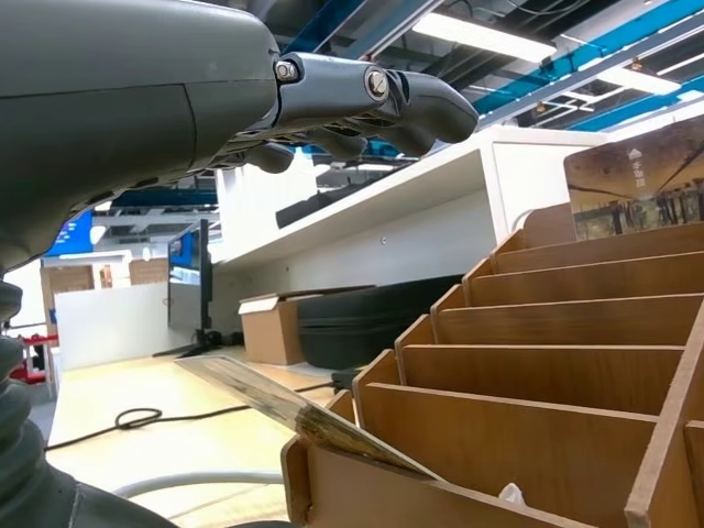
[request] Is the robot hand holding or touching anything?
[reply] No, the hand looks empty and its fingers are in the air.
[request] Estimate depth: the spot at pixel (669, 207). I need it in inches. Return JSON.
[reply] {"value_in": 6.9}
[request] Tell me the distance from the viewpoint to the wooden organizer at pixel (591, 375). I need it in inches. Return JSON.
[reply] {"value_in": 5.5}
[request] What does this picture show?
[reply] A dark robotic hand reaches over a desk with a brown wooden organizer divided into slots, with a cardboard box, a black case and a monitor behind it in an office-like room.
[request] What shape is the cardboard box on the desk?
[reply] Boxy, with flat sides
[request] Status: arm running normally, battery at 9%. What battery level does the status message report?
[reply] 9%
